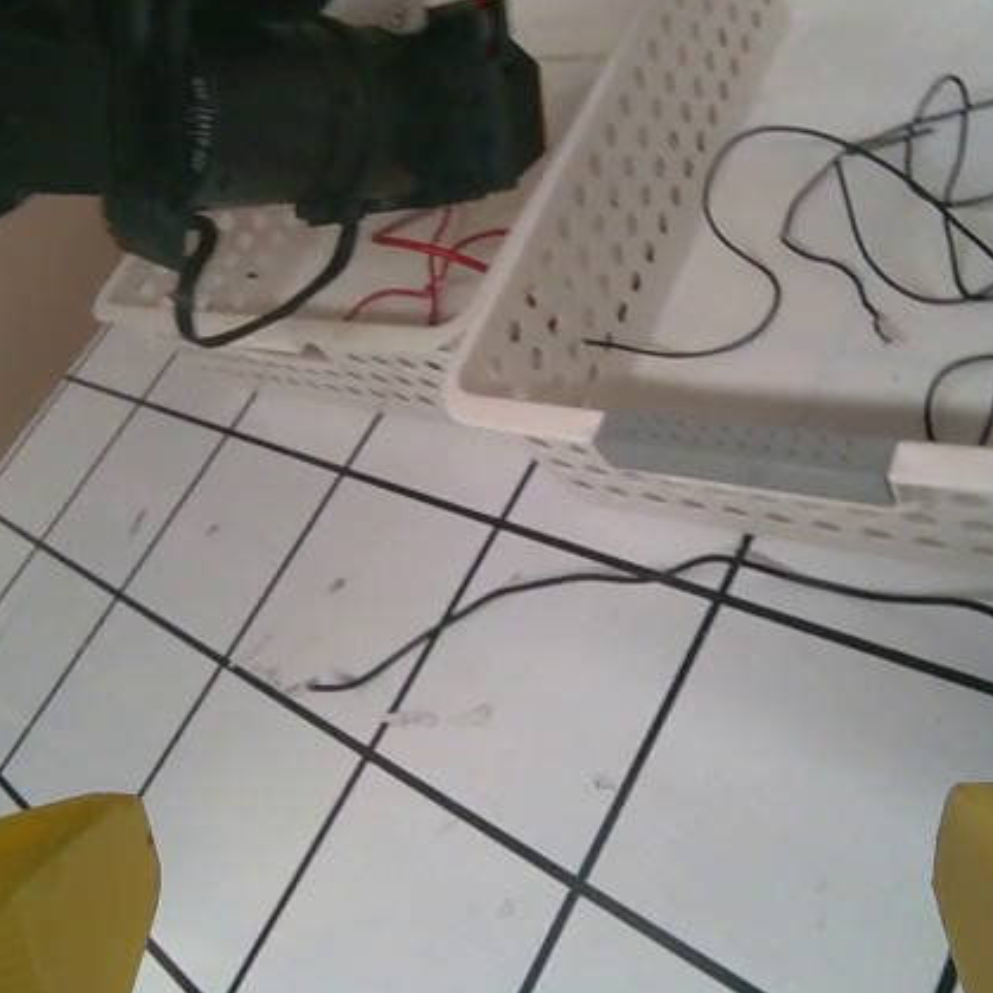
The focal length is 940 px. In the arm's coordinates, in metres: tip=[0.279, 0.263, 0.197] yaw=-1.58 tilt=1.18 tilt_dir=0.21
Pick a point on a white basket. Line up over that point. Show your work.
White basket: at (821, 22)
Spot straight below the gripper: below the image
Gap right in the image ≈ 0.067 m
Gap up in the image ≈ 0.398 m
Image right, in the arm's axes = (cos(yaw), sin(yaw)) = (cos(-1.58), sin(-1.58)) = (-0.009, -1.000)
Image up, in the arm's axes = (-sin(yaw), cos(yaw)) = (1.000, -0.009)
Move = gap right × image right + gap up × image up = 0.067 × (-0.009, -1.000) + 0.398 × (1.000, -0.009) = (0.397, -0.071) m
Goal = tip + move = (0.279, 0.263) + (0.397, -0.071) = (0.676, 0.192) m
Distance to move = √(0.397² + (-0.071)²) = 0.403 m
Already lined up (within 0.02 m)? 0.403 ≥ 0.02, so no
